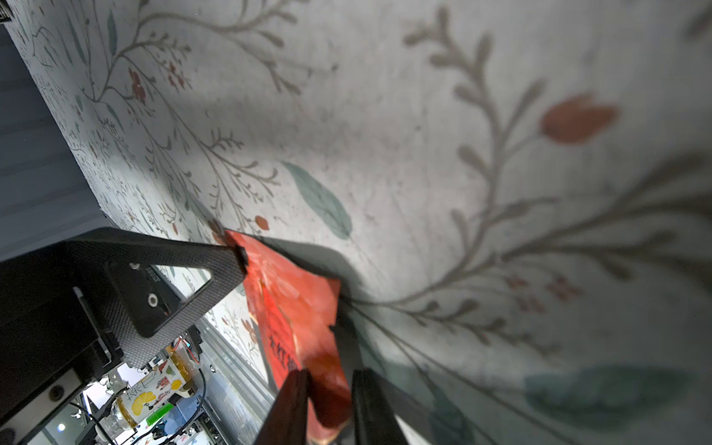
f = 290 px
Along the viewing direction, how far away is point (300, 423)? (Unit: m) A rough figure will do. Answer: 0.07
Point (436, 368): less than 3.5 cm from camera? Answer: no
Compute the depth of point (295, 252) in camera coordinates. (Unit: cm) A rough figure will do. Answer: 9
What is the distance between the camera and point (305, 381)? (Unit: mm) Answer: 86
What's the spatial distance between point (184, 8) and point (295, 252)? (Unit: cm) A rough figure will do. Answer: 7
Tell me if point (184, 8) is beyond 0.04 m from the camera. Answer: yes
